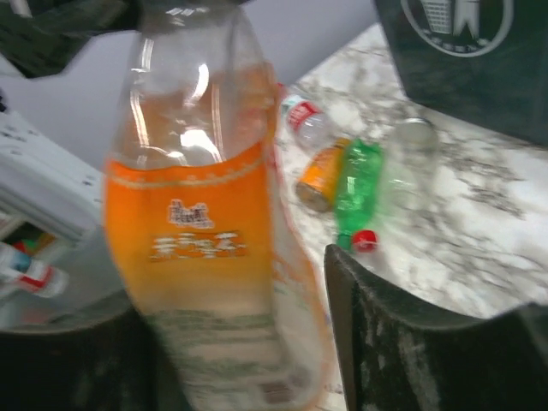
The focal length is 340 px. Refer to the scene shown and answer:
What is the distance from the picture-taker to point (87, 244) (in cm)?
79.0

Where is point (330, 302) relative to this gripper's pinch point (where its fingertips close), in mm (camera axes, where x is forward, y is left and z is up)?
(-21, -27, -17)

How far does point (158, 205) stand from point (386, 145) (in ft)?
1.52

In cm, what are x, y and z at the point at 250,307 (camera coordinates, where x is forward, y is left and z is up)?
(8.5, 0.7, -2.5)

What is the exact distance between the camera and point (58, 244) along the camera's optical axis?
849 mm

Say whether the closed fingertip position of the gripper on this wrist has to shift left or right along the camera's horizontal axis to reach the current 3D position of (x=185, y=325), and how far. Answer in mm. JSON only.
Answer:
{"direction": "left", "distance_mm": 18}

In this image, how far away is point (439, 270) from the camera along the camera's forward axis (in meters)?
0.39

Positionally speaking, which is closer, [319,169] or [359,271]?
[359,271]

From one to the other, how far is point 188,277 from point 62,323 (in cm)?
2.8

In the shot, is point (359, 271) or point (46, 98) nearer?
point (359, 271)

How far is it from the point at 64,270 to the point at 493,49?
0.89 meters

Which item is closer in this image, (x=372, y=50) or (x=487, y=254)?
(x=487, y=254)

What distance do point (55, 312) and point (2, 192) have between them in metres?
0.28

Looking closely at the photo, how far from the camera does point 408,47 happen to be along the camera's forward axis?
46.0cm

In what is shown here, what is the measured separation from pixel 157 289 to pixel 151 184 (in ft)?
0.08

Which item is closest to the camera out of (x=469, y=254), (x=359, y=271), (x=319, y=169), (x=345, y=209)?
(x=359, y=271)

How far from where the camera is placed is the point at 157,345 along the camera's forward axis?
0.09 metres

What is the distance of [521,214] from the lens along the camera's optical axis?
38.5 centimetres

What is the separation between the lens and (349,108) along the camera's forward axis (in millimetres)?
633

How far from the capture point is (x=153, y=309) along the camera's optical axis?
8.5cm

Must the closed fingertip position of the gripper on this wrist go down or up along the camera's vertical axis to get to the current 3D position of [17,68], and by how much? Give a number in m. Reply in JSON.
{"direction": "up", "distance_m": 0.127}

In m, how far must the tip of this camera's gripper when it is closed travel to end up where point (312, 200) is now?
0.37

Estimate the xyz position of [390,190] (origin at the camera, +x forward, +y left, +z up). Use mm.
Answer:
(485, -165, 25)

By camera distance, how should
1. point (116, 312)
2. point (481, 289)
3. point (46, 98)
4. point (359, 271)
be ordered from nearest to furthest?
point (116, 312) → point (359, 271) → point (481, 289) → point (46, 98)

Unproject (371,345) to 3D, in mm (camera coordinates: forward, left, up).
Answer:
(72, -20, -30)

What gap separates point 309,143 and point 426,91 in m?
0.20

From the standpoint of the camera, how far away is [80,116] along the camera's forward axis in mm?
678
